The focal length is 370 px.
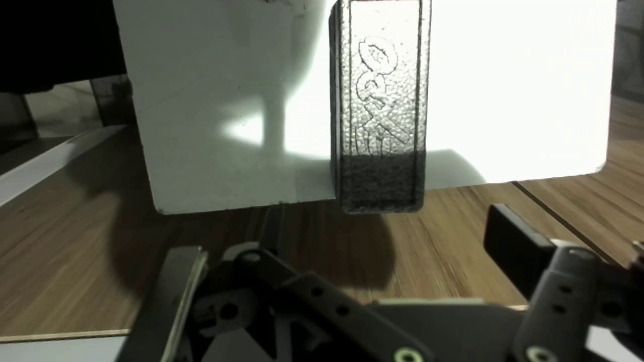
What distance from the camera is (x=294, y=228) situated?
540 mm

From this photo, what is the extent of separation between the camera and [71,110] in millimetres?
1248

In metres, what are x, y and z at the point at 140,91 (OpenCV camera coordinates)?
(-0.113, -0.057, 0.232)

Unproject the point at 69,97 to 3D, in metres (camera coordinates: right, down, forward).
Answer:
(-0.847, -0.285, 1.241)

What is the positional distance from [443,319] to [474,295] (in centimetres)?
33.9

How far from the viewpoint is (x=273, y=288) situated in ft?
0.31

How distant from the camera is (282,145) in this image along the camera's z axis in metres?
0.24

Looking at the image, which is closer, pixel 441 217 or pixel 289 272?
pixel 289 272

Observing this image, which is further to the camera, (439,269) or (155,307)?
(439,269)

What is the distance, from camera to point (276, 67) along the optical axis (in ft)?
0.74

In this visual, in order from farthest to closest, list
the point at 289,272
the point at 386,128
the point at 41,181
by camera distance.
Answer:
1. the point at 41,181
2. the point at 386,128
3. the point at 289,272

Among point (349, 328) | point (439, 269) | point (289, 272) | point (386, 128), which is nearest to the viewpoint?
point (349, 328)

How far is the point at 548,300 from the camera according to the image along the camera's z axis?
8.9 centimetres

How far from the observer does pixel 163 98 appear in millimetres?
232

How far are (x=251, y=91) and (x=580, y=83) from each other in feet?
0.66

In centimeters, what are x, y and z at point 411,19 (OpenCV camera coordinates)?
(4.6, -8.4, 19.0)

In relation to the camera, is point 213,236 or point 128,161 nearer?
point 213,236

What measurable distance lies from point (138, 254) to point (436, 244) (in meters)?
0.40

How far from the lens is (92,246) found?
1.763 ft

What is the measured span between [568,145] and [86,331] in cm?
46.5

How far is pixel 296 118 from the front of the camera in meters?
0.23

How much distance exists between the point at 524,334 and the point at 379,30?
16.0 cm
